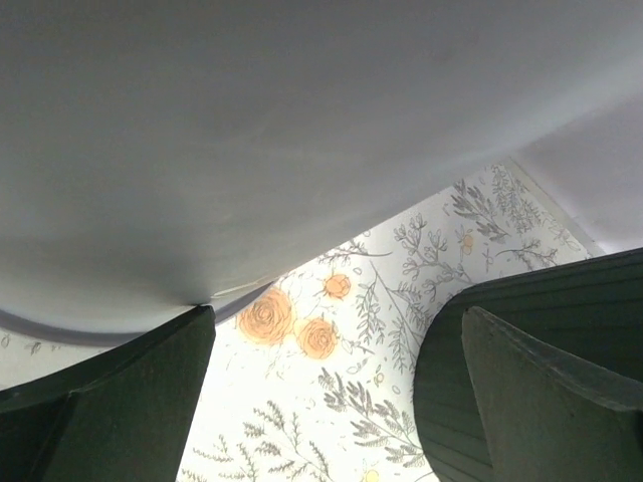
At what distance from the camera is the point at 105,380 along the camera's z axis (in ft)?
0.264

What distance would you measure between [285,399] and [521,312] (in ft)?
0.522

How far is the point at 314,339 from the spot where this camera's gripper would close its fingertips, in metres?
0.152

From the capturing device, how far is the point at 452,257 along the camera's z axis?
356 millimetres

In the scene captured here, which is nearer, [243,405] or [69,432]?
[69,432]

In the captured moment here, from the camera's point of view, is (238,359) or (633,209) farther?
(633,209)

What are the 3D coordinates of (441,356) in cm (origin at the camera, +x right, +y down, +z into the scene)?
(8.6, 8.3, 30.3)

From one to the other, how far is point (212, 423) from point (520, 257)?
0.984 ft

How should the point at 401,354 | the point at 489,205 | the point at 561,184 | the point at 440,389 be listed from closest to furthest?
the point at 440,389 < the point at 401,354 < the point at 489,205 < the point at 561,184

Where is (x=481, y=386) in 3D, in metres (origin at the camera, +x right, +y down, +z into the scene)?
(0.045, 0.041, 0.118)

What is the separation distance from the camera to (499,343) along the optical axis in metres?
0.106

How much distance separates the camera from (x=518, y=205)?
0.403 metres

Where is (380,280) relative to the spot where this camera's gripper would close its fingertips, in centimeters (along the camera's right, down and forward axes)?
(3.8, 0.9, 17.3)

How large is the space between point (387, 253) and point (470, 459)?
0.151 m

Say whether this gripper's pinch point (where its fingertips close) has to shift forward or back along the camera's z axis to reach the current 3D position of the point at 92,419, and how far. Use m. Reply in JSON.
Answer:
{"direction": "back", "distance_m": 0.072}

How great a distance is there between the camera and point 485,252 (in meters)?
0.374

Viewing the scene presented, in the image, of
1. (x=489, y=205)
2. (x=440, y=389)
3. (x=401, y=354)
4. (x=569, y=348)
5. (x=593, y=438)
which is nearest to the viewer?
(x=593, y=438)

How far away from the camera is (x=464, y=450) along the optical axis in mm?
273

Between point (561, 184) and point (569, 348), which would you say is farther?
point (561, 184)

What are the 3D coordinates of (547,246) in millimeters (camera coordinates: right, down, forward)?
(222, 5, 411)

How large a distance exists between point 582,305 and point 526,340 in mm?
156

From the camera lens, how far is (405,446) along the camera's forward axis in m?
0.312

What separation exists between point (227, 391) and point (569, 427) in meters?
0.224

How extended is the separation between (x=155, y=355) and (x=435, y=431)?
252 mm

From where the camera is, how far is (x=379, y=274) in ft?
1.060

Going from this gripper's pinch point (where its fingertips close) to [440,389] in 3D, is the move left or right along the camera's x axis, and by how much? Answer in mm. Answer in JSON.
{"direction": "right", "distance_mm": 77}

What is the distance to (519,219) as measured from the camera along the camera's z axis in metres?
0.400
